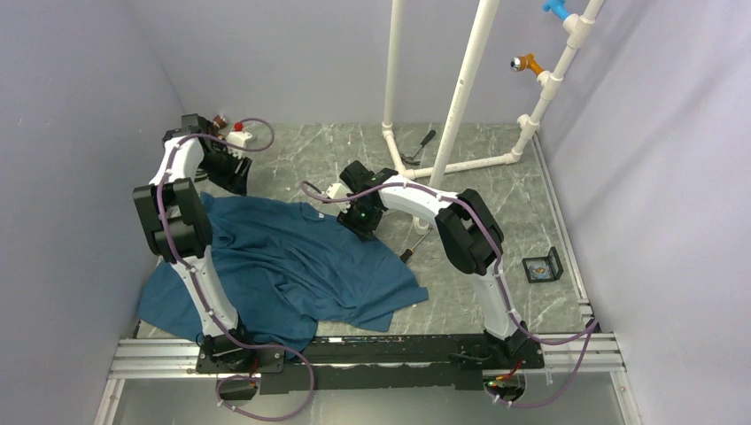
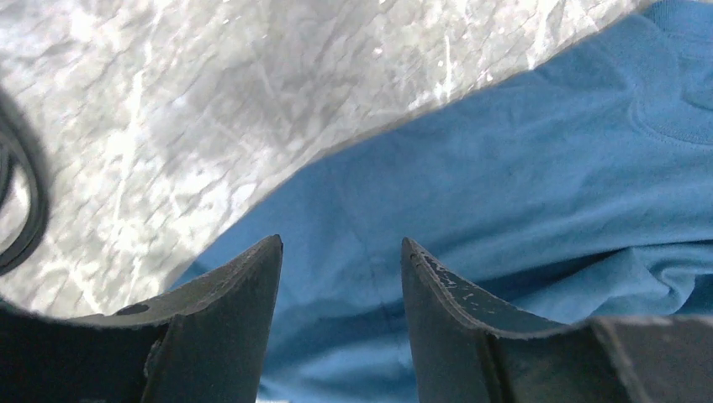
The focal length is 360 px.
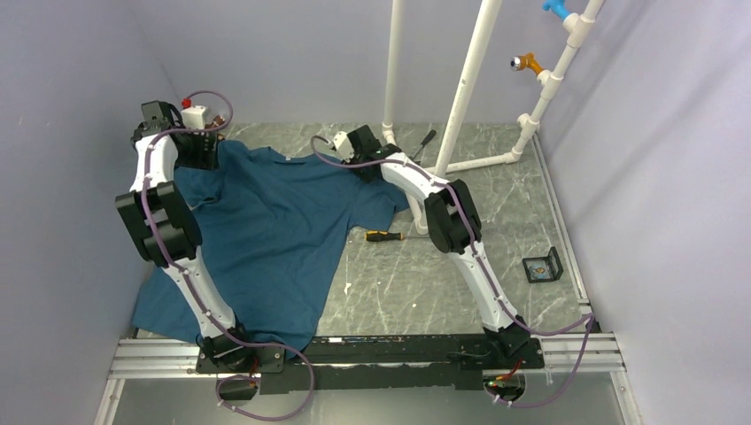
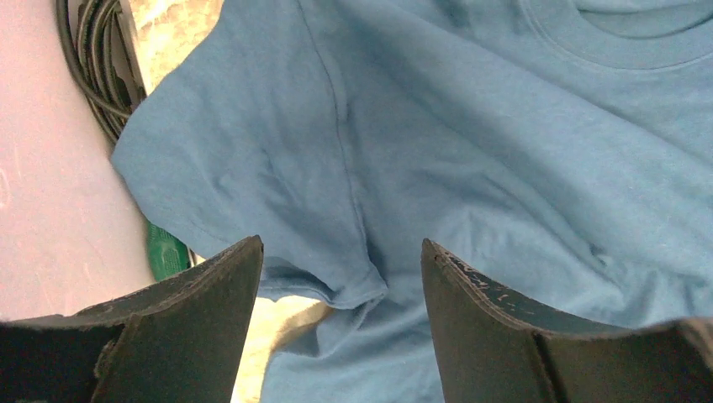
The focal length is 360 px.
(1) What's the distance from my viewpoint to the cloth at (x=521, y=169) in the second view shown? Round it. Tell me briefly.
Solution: The cloth at (x=521, y=169) in the second view shown sits about 20 centimeters away.
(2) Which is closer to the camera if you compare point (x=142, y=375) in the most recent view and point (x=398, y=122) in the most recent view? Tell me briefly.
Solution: The nearer one is point (x=142, y=375) in the most recent view.
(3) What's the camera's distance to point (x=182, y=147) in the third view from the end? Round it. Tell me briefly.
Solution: Approximately 19 centimeters.
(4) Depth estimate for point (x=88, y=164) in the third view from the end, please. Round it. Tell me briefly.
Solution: 19 centimeters, roughly.
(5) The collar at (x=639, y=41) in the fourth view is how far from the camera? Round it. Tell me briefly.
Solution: Approximately 23 centimeters.
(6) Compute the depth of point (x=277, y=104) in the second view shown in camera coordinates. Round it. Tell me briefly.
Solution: About 18 centimeters from the camera.
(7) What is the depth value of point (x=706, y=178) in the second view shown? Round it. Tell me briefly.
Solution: It's about 21 centimeters away.
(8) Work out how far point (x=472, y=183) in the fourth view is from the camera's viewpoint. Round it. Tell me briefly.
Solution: Roughly 24 centimeters.
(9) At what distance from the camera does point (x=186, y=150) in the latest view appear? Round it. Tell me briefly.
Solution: Estimated at 23 centimeters.
